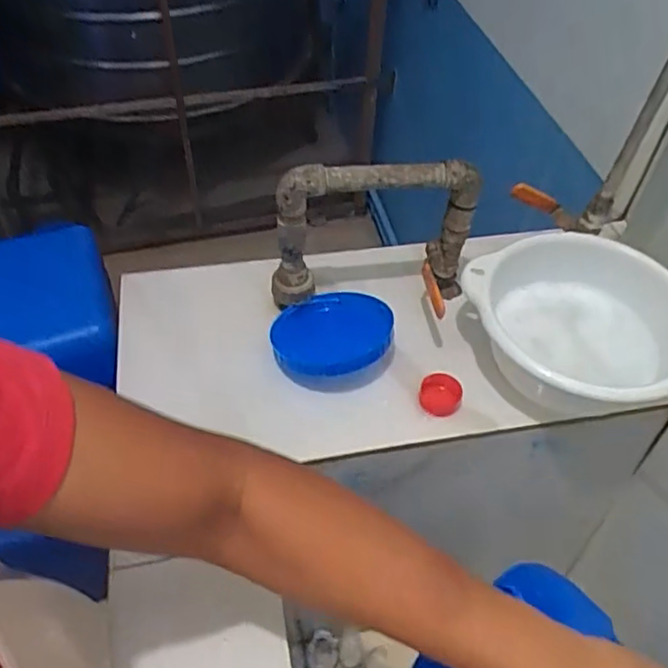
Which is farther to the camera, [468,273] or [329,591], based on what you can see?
[468,273]

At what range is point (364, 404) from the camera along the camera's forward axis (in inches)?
23.64

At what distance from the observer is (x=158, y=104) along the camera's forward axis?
1.701 metres

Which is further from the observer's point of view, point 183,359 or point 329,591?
point 183,359

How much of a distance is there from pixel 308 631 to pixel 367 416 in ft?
1.308

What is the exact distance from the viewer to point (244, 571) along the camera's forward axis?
1.125ft

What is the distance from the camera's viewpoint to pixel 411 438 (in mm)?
572

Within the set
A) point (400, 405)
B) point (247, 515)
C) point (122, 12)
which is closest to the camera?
point (247, 515)

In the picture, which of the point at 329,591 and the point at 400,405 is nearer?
the point at 329,591

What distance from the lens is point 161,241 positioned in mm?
2072

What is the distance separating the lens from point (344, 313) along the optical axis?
637 mm

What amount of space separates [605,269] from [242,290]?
38.1cm

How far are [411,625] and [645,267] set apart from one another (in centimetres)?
44.3

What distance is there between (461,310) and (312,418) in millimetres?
214

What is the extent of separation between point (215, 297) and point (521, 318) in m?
0.328

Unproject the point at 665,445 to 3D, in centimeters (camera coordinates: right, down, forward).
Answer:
(35.4, 11.8, 66.0)

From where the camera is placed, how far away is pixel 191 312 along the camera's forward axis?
662 millimetres

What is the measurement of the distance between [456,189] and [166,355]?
13.04 inches

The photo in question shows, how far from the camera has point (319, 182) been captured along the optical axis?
54.3 cm

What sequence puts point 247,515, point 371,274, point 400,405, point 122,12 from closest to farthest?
point 247,515, point 400,405, point 371,274, point 122,12

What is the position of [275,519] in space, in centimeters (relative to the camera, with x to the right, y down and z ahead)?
(-3.1, 10.0, 33.3)

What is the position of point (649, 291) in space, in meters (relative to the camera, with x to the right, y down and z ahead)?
(0.312, -0.042, 0.613)

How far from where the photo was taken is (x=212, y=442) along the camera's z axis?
0.343 metres
